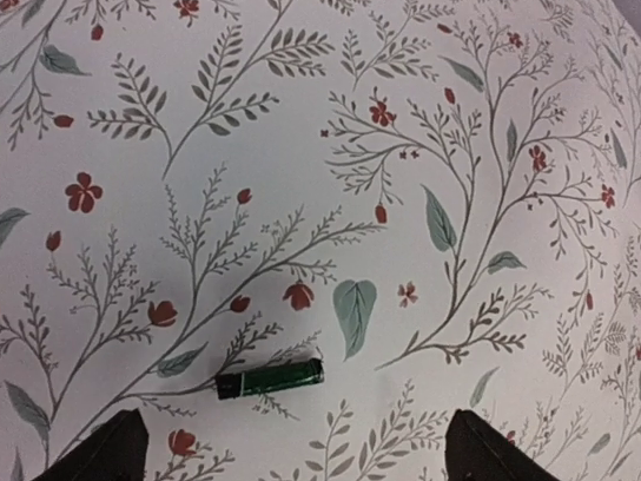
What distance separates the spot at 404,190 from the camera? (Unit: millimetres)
Close to 186 millimetres.
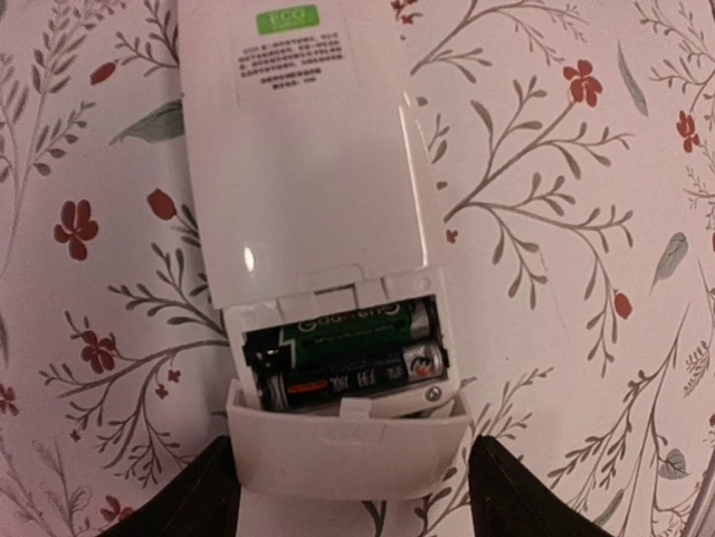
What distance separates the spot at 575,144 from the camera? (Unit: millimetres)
Close to 105 millimetres.
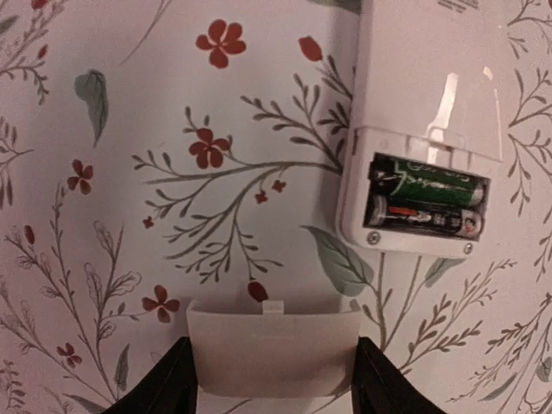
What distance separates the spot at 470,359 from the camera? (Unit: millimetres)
Close to 105 millimetres.
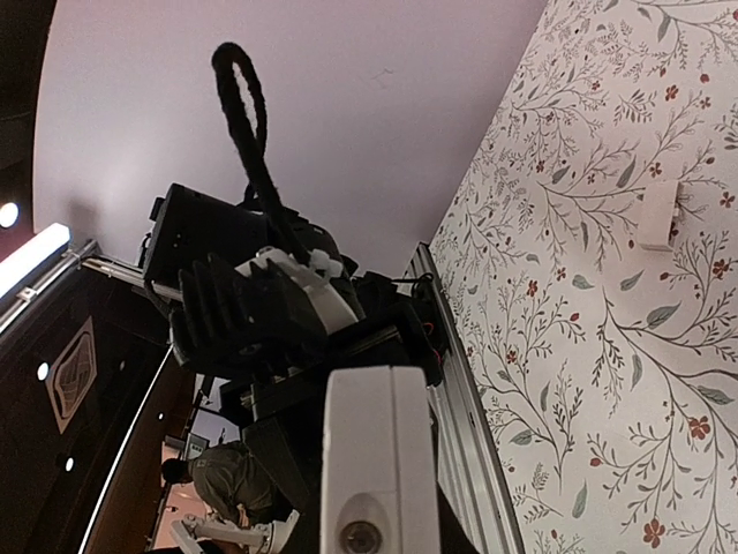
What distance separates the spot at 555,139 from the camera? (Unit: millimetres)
Close to 434 millimetres.
